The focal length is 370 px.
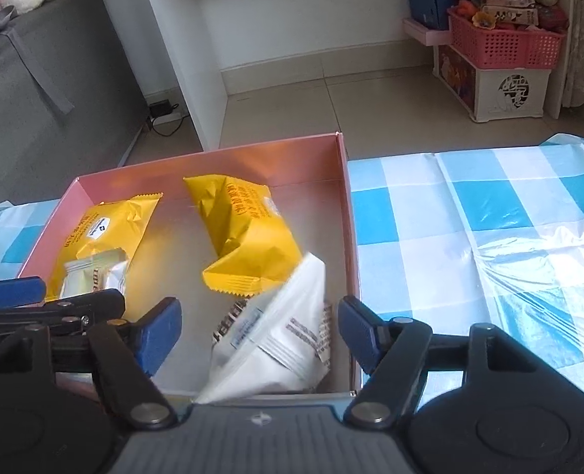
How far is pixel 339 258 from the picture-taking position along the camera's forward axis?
10.05 inches

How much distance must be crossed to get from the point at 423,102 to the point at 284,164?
85.6 centimetres

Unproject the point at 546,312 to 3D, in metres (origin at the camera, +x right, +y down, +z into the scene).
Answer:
(0.164, 0.050, 0.197)

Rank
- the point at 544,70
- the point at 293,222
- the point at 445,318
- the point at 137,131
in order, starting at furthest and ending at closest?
the point at 137,131, the point at 544,70, the point at 293,222, the point at 445,318

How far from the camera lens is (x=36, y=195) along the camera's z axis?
1.918 feet

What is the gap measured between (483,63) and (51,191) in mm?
1007

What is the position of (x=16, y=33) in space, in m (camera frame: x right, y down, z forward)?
(-0.520, -0.387, 0.490)

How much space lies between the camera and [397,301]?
227mm

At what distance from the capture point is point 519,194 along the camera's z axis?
26.9 cm

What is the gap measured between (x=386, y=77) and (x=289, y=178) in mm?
981

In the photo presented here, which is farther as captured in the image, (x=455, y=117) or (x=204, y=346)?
(x=455, y=117)

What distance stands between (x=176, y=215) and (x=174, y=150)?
29.95 inches

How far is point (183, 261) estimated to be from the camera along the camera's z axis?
0.281 meters

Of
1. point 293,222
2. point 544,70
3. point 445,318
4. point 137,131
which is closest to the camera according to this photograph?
point 445,318

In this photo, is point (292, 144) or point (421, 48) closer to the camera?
point (292, 144)

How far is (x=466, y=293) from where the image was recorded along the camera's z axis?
0.220 meters

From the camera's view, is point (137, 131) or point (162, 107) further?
point (162, 107)

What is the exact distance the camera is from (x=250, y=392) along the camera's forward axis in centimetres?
12.1

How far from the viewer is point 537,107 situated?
32.93 inches

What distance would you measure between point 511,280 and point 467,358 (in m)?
0.180

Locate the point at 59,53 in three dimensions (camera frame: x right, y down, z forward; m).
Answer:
(-0.511, -0.407, 0.639)

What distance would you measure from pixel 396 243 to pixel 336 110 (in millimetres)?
847

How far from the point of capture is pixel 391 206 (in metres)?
0.283
